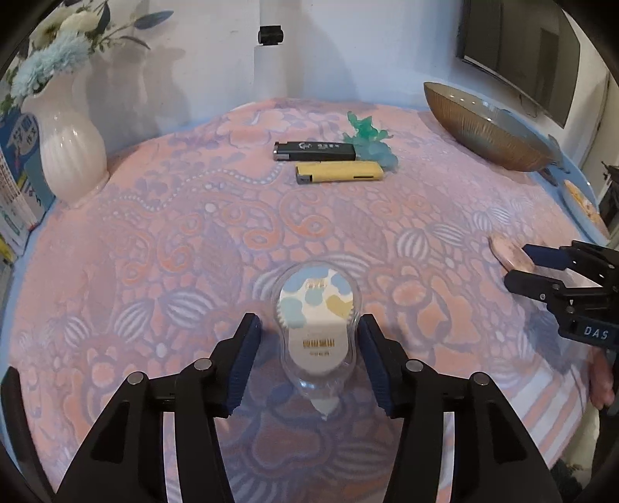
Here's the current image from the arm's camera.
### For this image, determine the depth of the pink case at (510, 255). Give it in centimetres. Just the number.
14.8

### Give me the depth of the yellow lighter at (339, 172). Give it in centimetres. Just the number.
19.2

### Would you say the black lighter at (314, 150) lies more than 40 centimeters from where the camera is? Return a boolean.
false

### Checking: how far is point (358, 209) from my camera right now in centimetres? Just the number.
17.8

